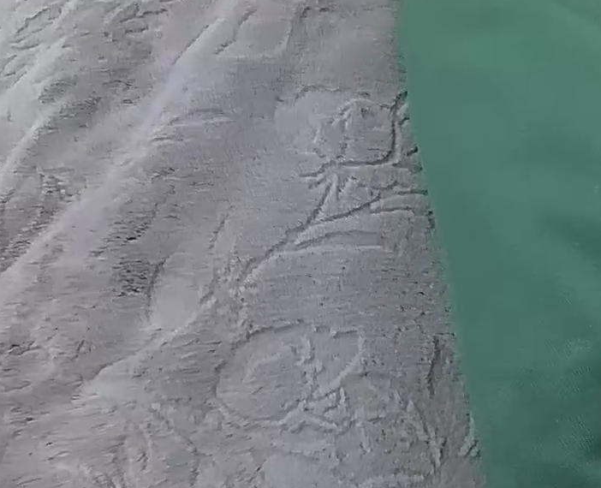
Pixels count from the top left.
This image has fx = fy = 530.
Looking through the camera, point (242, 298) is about 15.2 cm away.
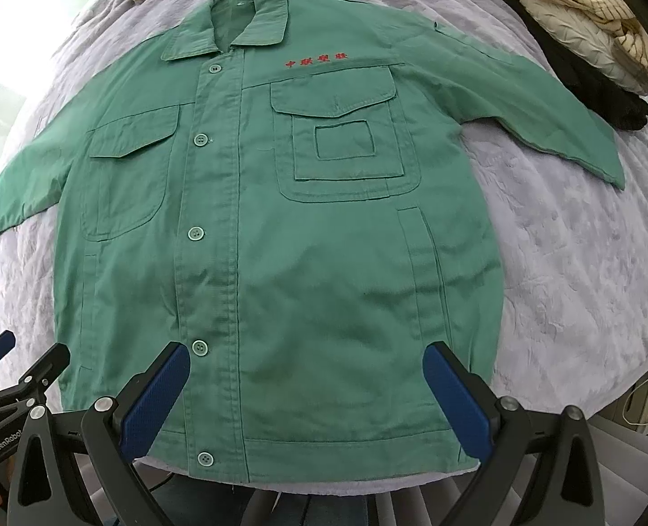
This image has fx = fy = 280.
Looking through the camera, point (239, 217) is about 24.2 cm away.
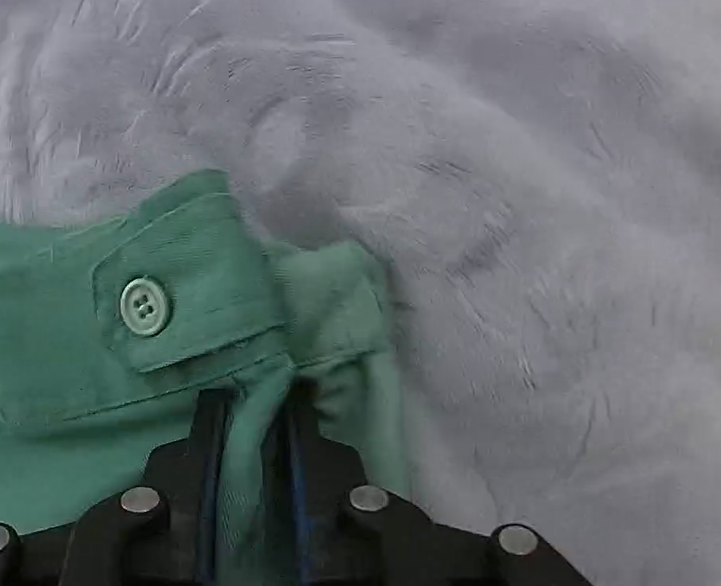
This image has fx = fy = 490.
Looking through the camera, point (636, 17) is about 11.0 cm away.
